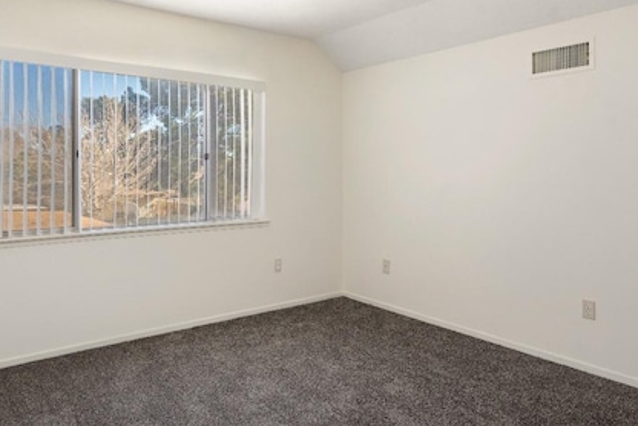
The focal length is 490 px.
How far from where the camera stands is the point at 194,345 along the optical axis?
3.42 metres

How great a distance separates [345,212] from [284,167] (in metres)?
0.84

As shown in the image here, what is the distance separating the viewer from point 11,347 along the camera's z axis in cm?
299

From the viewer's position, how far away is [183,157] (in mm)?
3717

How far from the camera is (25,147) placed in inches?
116

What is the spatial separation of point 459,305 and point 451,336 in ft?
0.84

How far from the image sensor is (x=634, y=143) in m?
2.91

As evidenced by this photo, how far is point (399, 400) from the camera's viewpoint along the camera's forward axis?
8.91 ft

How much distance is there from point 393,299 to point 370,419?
6.32 ft

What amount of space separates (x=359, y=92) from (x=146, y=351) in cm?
286

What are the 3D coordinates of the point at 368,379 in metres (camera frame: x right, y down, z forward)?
(0.28, 0.97, 2.97)

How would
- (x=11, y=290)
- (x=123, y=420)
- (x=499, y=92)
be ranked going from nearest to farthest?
(x=123, y=420), (x=11, y=290), (x=499, y=92)

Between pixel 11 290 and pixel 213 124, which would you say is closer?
pixel 11 290

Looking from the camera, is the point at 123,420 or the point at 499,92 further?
the point at 499,92

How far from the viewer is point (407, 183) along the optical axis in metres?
4.19

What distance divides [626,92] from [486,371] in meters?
1.85

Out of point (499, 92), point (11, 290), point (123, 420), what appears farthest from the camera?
point (499, 92)

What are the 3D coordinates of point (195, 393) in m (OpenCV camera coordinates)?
(-0.69, 0.98, 2.71)

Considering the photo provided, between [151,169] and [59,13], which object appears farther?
[151,169]

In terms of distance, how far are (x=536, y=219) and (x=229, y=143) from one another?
2.38m

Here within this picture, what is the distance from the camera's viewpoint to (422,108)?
4022 mm

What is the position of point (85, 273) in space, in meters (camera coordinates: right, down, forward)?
(-1.60, 0.41, 3.26)

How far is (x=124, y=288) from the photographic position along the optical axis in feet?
11.3
